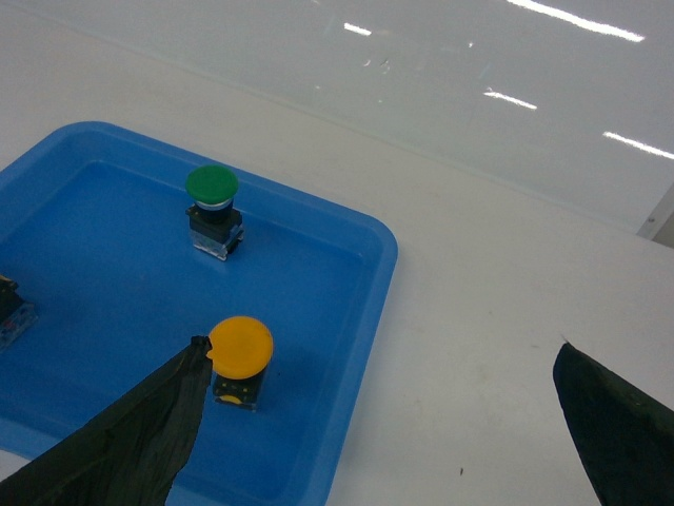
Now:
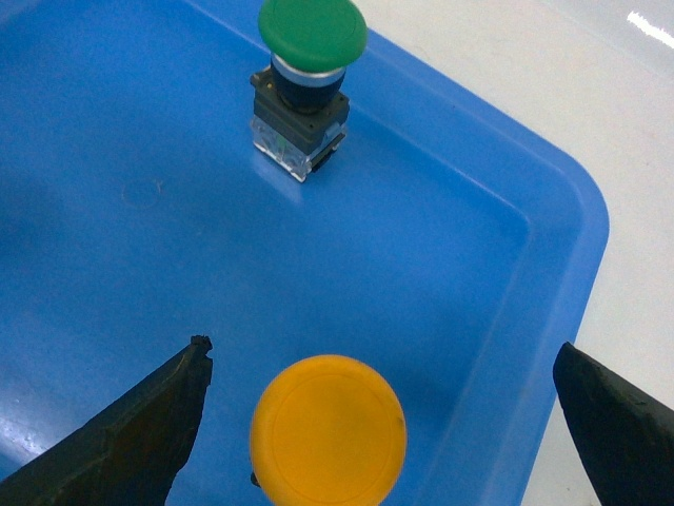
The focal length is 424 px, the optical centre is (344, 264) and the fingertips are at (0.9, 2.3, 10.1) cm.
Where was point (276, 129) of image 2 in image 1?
[204, 234]
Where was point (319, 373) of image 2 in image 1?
[230, 322]
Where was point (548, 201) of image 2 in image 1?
[367, 243]
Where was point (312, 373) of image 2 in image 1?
[228, 323]
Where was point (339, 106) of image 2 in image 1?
[235, 216]
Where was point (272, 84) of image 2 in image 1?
[197, 212]
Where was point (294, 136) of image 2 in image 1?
[214, 236]
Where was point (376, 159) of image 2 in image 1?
[268, 240]
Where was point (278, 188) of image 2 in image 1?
[211, 266]
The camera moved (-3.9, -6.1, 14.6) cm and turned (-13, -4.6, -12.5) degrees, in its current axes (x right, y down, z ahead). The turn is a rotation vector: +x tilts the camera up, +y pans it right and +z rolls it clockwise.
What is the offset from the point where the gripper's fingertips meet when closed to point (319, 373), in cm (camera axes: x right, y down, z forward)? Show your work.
Match in image 1: (230, 322)
Lens distortion: small
Without the rotation = (230, 322) rotated by (13, 4.6, 12.5) degrees = (266, 204)
Shift in y = 204 - 373 = -169 px
Pixels from centre = 204 - 264 = -60 px
Depth = (focal length * move down - pixels from centre * move ahead) / shift = (424 * (-6.1) - (-60) * 14.6) / (-169) = (-2586.4 - (-876)) / (-169) = -1710.4 / (-169) = 10.1 cm
Right of the camera = (x - centre x) * depth / focal length = (319 - 344) * 10.1 / 424 = -0.6 cm
Down from the camera = (y - centre y) * depth / focal length = (373 - 264) * 10.1 / 424 = 2.6 cm
From the fingertips = (right, down, depth) - fingertips = (-0.6, 2.6, 10.1) - (0.9, 2.3, 10.1) = (-1.5, 0.3, 0.0) cm
Between the fingers? yes
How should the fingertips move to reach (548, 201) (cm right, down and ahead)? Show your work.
Match in image 1: (367, 243)
Lens distortion: small
Without the rotation = (367, 243) rotated by (13, 4.6, 12.5) degrees = (418, 154)
Shift in x = 418 - 548 = -130 px
Pixels from centre = 418 - 344 = 74 px
Depth = (focal length * move right - pixels from centre * move ahead) / shift = (424 * (-3.9) - 74 * 14.6) / (-130) = (-1653.6 - 1080.4) / (-130) = -2734 / (-130) = 21.0 cm
Right of the camera = (x - centre x) * depth / focal length = (548 - 344) * 21.0 / 424 = 10.1 cm
Down from the camera = (y - centre y) * depth / focal length = (201 - 264) * 21.0 / 424 = -3.1 cm
From the fingertips = (right, down, depth) - fingertips = (10.1, -3.1, 21.0) - (0.9, 2.3, 10.1) = (9.2, -5.4, 10.9) cm
Between the fingers? no
